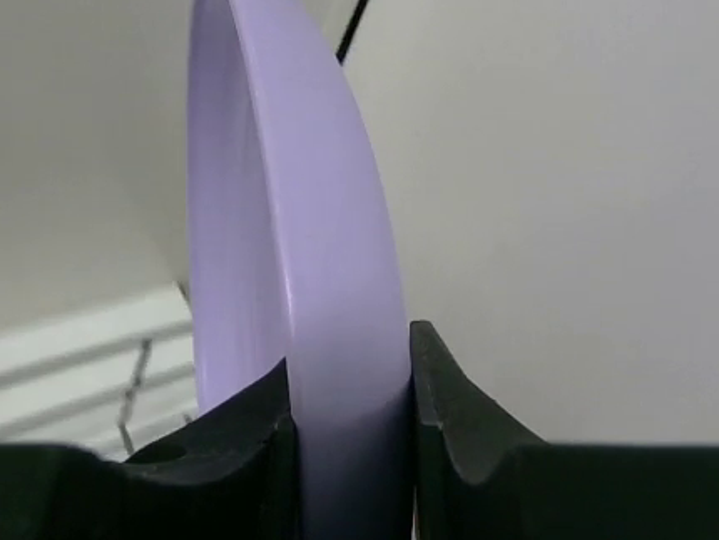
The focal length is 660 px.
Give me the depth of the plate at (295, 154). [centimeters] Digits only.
9.7
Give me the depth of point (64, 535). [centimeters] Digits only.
3.5
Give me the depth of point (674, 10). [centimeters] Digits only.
25.8
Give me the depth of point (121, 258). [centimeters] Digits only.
50.5
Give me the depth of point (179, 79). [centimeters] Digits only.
38.1
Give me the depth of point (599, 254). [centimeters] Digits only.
31.7
